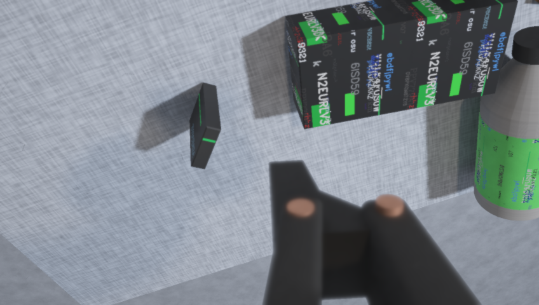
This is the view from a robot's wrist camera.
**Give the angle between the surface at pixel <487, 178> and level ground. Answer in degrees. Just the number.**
75

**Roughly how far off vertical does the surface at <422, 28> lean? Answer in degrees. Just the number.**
90

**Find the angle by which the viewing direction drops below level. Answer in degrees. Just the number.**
50

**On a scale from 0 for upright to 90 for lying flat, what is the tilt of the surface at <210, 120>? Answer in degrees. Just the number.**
0

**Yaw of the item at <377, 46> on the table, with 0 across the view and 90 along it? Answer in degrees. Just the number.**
7

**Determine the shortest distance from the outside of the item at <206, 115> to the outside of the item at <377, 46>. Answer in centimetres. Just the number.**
5.7

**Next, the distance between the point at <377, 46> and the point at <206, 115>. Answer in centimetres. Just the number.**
12.0

